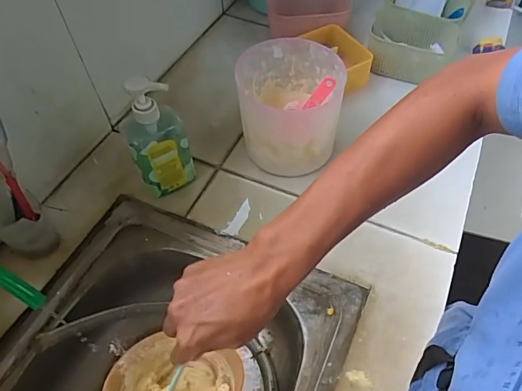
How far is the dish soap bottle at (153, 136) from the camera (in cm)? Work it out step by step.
Edges: (132, 78), (175, 191)
Real span ≈ 17.1 cm
Apparent span = √((175 - 132)² + (191 - 78)²) = 121 px
Focal length ≈ 420 px
Distance from the camera = focal length × real span / apparent span = 420 × 17.1 / 121 = 59.4 cm
